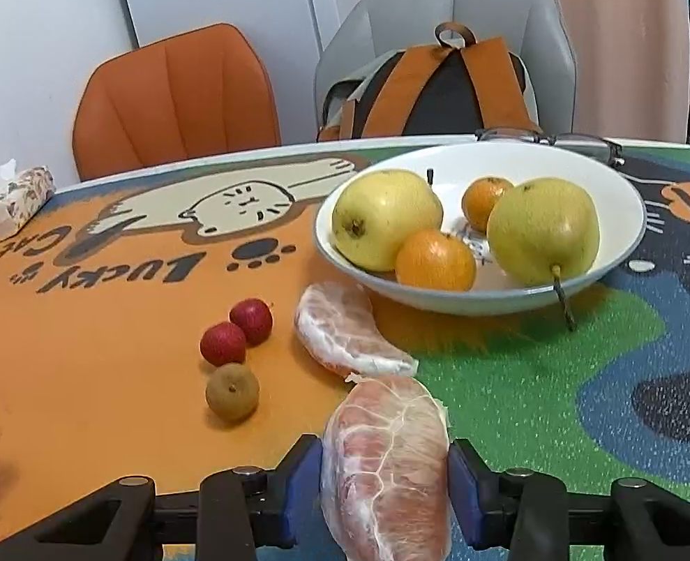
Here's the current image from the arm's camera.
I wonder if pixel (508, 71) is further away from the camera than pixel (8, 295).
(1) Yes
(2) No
1
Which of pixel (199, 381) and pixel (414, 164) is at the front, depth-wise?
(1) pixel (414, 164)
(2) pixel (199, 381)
2
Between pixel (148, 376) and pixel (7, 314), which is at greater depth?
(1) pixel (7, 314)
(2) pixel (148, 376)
1
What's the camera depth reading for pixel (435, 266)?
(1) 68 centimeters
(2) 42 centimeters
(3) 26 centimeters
3
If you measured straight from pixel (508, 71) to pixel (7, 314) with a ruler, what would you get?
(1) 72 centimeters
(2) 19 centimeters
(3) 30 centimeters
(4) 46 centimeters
1
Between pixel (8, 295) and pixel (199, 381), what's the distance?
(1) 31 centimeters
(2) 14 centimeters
1
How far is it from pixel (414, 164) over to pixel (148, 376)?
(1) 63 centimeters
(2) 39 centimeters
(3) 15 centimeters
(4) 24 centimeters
4
